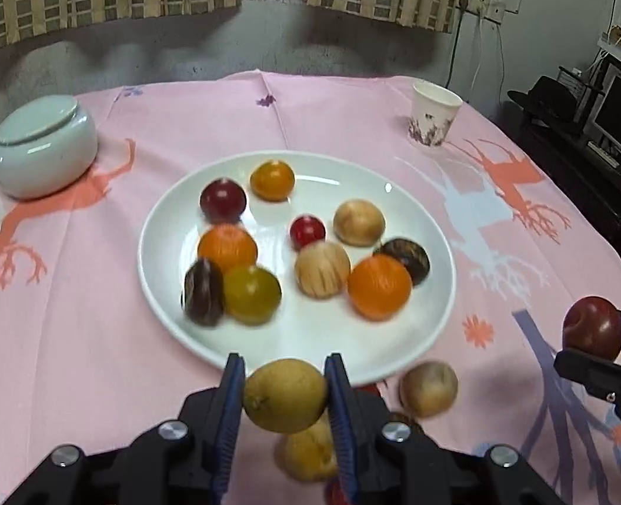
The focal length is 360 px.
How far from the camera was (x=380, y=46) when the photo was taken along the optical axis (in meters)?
1.01

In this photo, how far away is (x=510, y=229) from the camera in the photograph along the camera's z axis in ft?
1.26

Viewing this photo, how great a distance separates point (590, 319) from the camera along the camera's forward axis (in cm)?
14.3

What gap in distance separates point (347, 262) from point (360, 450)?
19.8 cm

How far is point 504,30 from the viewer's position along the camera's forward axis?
1026mm

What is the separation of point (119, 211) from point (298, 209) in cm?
17.6

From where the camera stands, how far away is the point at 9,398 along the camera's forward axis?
0.562 ft

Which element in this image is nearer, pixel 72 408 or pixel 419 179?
pixel 72 408

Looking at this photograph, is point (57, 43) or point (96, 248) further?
point (57, 43)

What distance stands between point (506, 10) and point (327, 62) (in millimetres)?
744

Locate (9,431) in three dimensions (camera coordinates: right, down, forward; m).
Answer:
(-0.200, 0.119, 0.156)

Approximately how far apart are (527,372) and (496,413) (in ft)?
0.19

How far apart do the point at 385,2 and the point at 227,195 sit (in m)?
0.81

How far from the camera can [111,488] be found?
5.8cm

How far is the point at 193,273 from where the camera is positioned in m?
0.23

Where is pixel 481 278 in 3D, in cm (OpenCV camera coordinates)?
(16.9, 2.3, 32.8)

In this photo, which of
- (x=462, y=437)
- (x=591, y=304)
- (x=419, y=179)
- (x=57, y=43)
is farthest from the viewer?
(x=57, y=43)

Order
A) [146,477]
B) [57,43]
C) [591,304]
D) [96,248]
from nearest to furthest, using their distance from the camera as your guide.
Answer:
[146,477] → [591,304] → [96,248] → [57,43]

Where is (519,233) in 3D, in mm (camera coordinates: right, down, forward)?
(251, -25, 381)

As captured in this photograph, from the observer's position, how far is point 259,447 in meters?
0.20

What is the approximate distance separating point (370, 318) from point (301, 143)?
255mm

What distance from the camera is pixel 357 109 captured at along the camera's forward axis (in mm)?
530

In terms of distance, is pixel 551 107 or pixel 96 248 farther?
pixel 551 107
